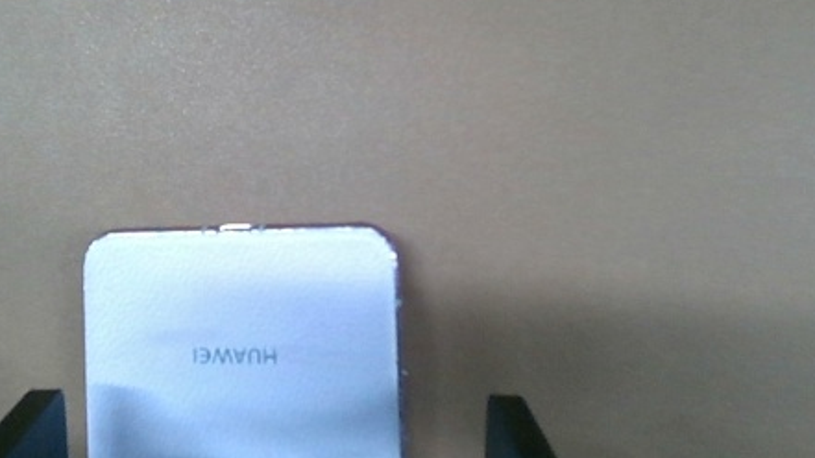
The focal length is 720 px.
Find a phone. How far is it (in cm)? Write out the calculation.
Location: (244, 425)
Opposite edges: (87, 416), (399, 406)
Size in the image = √((399 - 87)² + (416 - 406)²) = 312 px
Actual size ≈ 7.1 cm
Distance = focal length · actual size / size in the image = 720 · 7.1 / 312 = 16.4 cm
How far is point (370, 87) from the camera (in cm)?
18.4
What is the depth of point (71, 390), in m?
0.184
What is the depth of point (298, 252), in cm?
16.1
